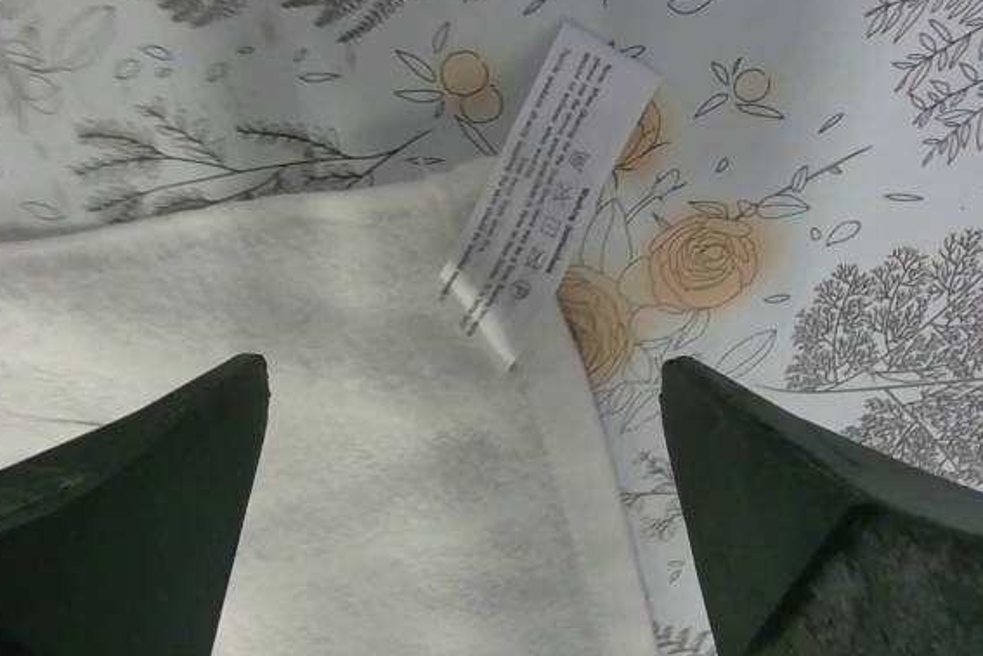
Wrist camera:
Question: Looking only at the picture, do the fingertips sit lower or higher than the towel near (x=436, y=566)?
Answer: higher

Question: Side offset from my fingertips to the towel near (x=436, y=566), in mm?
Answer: left 9 millimeters

